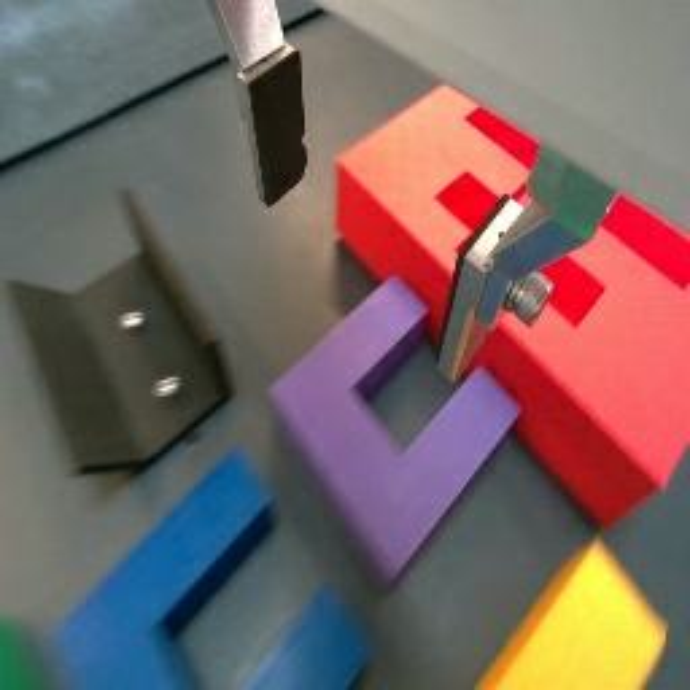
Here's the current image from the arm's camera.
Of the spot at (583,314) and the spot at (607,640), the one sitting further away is the spot at (583,314).
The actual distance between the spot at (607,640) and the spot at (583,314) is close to 137 millimetres.
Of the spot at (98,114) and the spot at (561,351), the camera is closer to the spot at (561,351).
